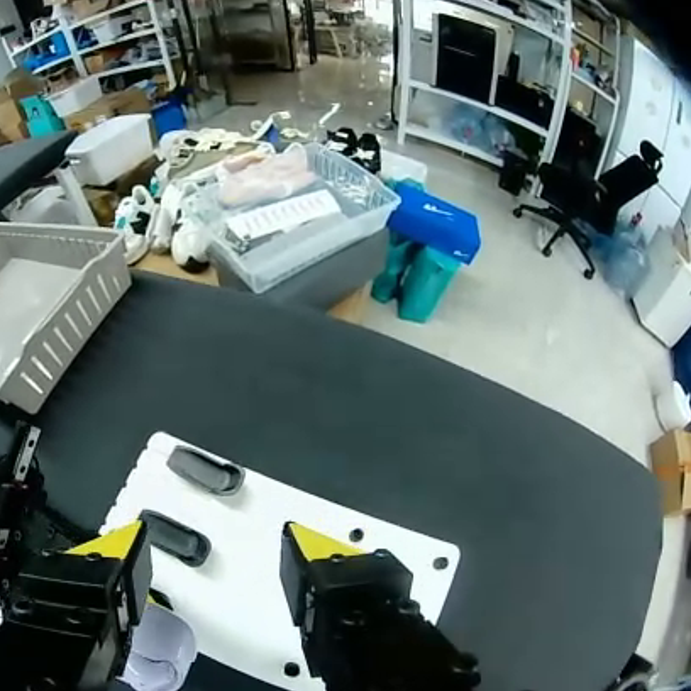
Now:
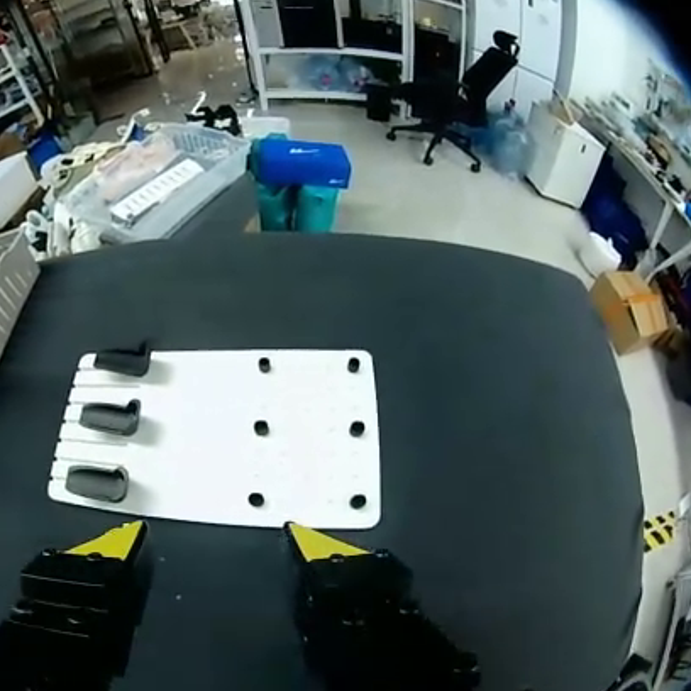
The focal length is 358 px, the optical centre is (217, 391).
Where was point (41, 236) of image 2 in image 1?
[143, 217]
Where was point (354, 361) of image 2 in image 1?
[443, 559]
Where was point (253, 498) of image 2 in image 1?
[289, 668]
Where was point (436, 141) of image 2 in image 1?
[558, 233]
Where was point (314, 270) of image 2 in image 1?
[441, 419]
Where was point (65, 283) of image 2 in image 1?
[154, 316]
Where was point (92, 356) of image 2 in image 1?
[166, 442]
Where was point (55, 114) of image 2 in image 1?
[188, 82]
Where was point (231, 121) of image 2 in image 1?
[373, 154]
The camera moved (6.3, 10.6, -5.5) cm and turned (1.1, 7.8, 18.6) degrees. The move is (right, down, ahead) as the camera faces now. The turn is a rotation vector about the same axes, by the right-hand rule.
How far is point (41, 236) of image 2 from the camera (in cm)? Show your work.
Same point in image 1: (143, 217)
Lens distortion: too large to triangulate
Estimated depth ≈ 85.1 cm
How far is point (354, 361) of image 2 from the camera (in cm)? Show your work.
Same point in image 1: (443, 559)
Lens distortion: too large to triangulate
Estimated depth ≈ 29.9 cm
